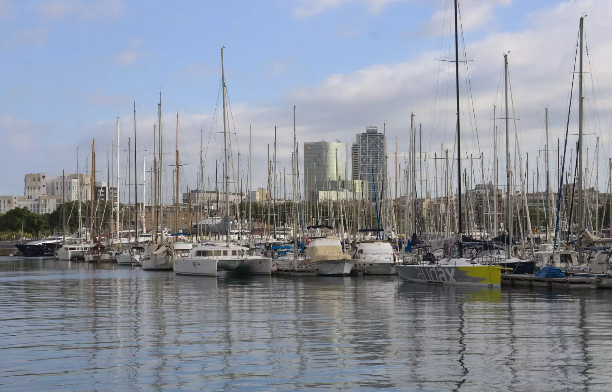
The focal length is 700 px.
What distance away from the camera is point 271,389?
15.1 metres

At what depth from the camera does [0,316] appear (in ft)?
95.9

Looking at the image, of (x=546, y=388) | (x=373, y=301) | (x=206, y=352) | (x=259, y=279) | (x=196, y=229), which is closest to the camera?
(x=546, y=388)

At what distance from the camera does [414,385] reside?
15.3 metres

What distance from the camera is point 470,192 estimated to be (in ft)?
254

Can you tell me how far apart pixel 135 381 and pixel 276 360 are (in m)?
3.90

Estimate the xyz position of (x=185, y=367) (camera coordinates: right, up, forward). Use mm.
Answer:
(-3021, -4315, 17518)

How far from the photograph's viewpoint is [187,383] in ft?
51.4

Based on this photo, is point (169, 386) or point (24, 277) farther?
point (24, 277)

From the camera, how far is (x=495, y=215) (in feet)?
202

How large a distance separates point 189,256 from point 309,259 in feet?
33.8

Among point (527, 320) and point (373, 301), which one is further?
point (373, 301)

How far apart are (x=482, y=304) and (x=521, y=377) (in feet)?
54.4

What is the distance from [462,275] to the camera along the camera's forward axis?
40842 mm

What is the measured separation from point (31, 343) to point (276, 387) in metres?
10.0

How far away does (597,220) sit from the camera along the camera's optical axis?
66283 mm

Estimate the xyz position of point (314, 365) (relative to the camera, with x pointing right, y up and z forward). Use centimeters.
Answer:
(22, -429, 1764)

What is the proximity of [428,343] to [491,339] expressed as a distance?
220cm

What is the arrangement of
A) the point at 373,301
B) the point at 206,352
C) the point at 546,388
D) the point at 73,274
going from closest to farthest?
the point at 546,388
the point at 206,352
the point at 373,301
the point at 73,274

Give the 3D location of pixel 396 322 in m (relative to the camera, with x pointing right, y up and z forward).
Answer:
(3.35, -4.72, 25.93)

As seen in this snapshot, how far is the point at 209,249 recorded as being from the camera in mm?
57064

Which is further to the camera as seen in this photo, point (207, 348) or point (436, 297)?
point (436, 297)

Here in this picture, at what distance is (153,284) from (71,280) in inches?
361
